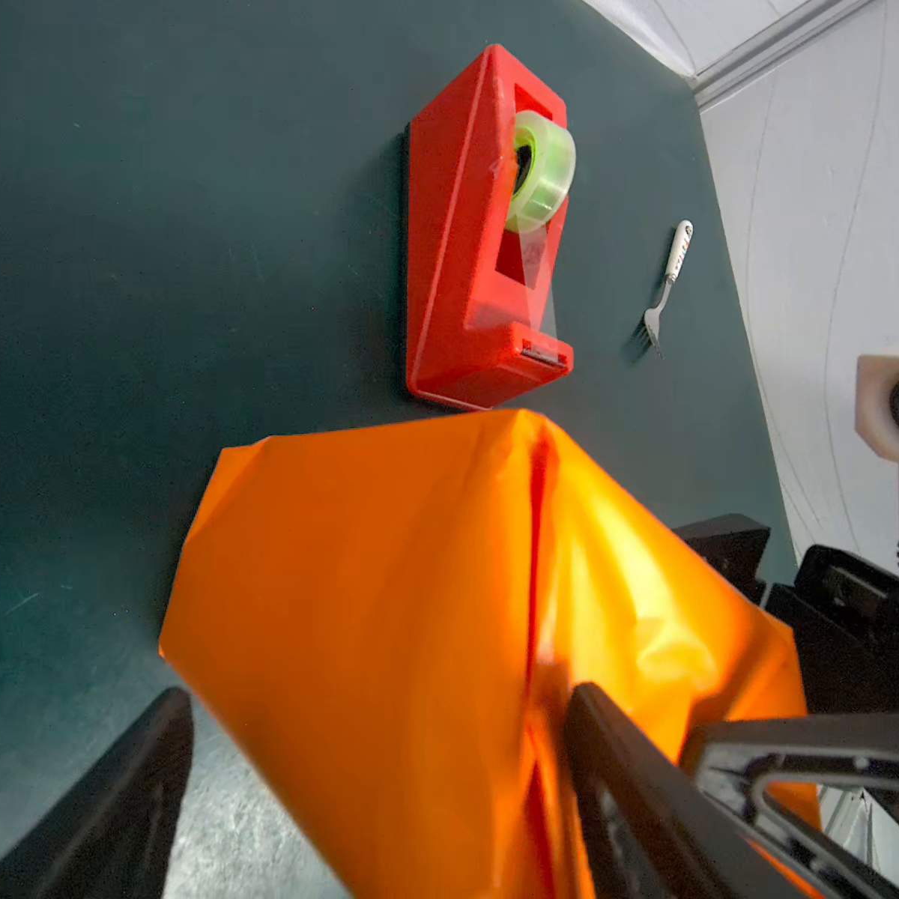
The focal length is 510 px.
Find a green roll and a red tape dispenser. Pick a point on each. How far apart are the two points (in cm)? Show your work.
Green roll: at (542, 141), depth ≈ 22.4 cm
Red tape dispenser: at (491, 144), depth ≈ 23.0 cm
Gap across the image ≈ 2.1 cm
Depth gap = 23.0 - 22.4 = 0.6 cm
Distance = √(gap across the image² + depth gap²) = √(2.1² + 0.6²) = 2.2 cm
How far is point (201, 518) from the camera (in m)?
0.18
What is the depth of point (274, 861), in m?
0.19
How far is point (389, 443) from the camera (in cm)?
12.3
